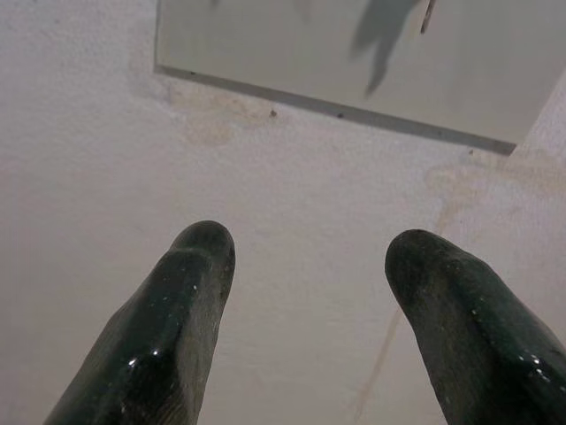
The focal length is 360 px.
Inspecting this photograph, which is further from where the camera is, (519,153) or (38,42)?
(519,153)

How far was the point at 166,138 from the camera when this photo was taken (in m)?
0.314

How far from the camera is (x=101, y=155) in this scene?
1.057 feet

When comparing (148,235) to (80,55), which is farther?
(148,235)

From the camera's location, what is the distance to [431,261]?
83 millimetres

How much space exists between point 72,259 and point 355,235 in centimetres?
30.0

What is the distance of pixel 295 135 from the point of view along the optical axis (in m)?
0.313

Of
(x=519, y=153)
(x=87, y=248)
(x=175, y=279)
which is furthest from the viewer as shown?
(x=87, y=248)

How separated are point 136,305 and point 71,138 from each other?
0.309m

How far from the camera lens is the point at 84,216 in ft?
1.169

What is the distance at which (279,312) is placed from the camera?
42.7 cm

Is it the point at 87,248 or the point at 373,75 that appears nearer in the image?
the point at 373,75

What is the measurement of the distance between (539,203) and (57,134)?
0.452 metres

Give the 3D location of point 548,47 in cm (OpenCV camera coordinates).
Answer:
(20.0, -12.5, 27.4)

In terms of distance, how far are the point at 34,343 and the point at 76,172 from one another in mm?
266

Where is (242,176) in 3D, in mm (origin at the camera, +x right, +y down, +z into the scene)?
(-40, -33, 334)

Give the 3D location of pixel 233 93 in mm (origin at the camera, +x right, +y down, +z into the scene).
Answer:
(-43, -96, 293)

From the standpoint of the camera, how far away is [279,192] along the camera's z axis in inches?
13.53

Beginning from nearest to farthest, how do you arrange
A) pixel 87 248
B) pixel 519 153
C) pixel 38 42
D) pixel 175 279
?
pixel 175 279
pixel 38 42
pixel 519 153
pixel 87 248

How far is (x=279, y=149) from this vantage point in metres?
0.320

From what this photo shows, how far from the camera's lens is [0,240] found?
14.58 inches

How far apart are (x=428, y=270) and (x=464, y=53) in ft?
0.838

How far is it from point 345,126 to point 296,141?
4.3 cm
